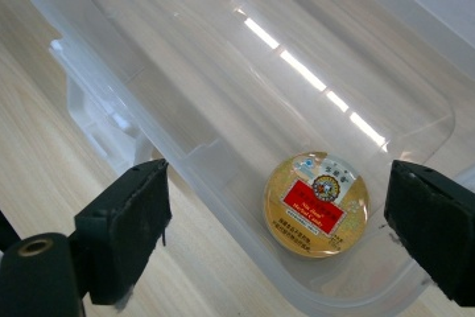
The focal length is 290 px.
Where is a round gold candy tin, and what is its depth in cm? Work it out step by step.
Location: (316, 205)
Edge pixels: (264, 204), (368, 204)
Size in pixels = 368 - 264 = 104 px
Real size ≈ 6.7 cm
Distance = focal length · real size / size in pixels = 290 · 6.7 / 104 = 18.7 cm
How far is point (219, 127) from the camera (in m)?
0.23
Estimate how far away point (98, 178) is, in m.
0.23
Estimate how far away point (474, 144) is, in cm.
21.7
